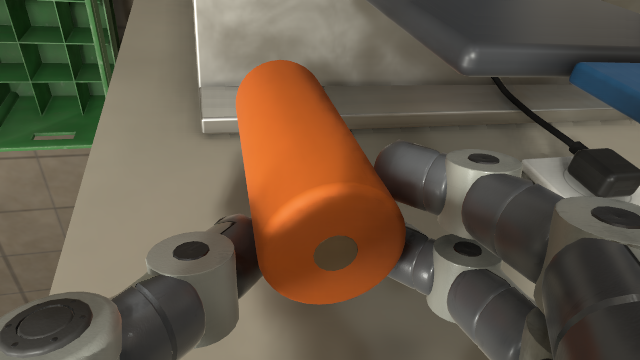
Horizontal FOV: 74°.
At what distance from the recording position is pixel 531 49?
0.467 ft

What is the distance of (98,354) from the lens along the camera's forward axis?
0.089 m

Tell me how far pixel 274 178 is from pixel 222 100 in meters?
0.255

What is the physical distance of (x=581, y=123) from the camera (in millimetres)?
447

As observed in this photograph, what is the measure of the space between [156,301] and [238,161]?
222 millimetres

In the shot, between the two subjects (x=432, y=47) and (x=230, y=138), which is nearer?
(x=432, y=47)

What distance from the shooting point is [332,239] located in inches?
4.90

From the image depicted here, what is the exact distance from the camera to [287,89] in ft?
0.583

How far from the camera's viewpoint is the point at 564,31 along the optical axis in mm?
163

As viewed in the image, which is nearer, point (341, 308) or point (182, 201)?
point (341, 308)

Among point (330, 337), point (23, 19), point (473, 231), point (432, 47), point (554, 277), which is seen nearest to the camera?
point (554, 277)

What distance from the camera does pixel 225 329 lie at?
5.07 inches

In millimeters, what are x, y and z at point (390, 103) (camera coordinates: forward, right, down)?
(397, 66, -72)

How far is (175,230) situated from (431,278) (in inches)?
6.89

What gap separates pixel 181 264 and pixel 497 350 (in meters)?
0.088

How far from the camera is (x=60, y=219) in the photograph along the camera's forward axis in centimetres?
143.1

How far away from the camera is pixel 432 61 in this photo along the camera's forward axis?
0.428 meters

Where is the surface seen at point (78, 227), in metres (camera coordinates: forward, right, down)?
(0.252, -0.144, 0.028)

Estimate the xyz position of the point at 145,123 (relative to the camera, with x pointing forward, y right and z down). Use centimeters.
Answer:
(35.2, -14.5, -4.7)

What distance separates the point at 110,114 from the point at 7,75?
0.920m

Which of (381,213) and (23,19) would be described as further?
(23,19)

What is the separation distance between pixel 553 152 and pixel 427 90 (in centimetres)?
13.1

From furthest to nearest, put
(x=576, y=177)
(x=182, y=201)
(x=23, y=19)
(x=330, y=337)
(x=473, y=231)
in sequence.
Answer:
1. (x=23, y=19)
2. (x=576, y=177)
3. (x=182, y=201)
4. (x=330, y=337)
5. (x=473, y=231)
